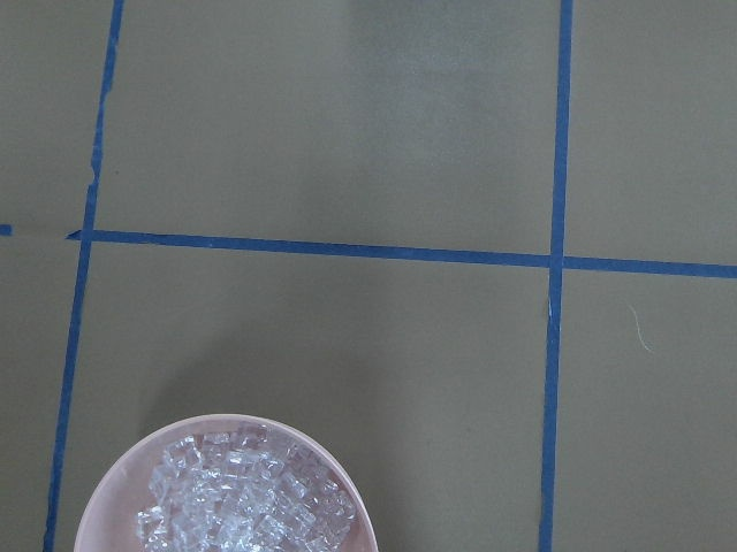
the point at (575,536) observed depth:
41.4 cm
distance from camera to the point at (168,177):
47.1 cm
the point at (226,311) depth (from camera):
45.5 cm
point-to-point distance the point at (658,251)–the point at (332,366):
28.2 cm
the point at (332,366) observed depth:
44.3 cm
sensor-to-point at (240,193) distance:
46.4 cm
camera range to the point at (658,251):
43.1 cm
